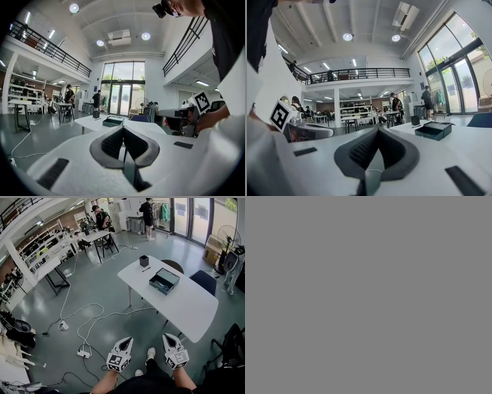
(1) i need the depth for the point at 410,56
Measure in feet.
Solution: 14
(2) Could you estimate how far the point at 349,61 is from the camera, in feet?
Solution: 20
(3) Is the box seen at 433,129 nearer to the point the photo was taken from than the point at 408,65?
Solution: yep
(4) Of the point at 399,66 and the point at 423,100, which lies nearer to the camera?
Solution: point at 423,100
